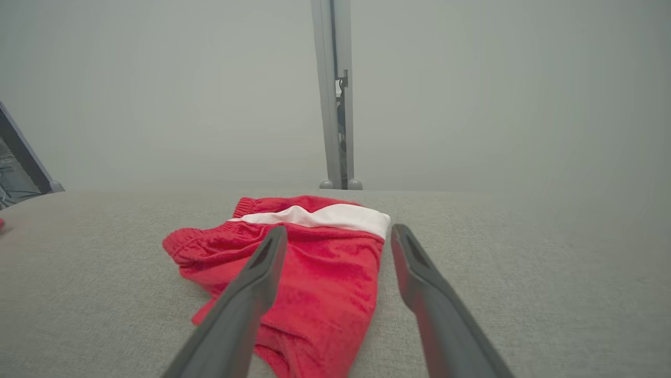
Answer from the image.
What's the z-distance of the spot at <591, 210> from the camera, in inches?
12.4 in
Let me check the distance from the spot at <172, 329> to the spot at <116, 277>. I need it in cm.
10.5 cm
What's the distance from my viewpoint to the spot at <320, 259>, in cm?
20.4 cm
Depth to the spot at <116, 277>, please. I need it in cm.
24.4 cm
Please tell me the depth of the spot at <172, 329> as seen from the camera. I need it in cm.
19.4 cm
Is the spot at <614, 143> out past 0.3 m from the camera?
yes
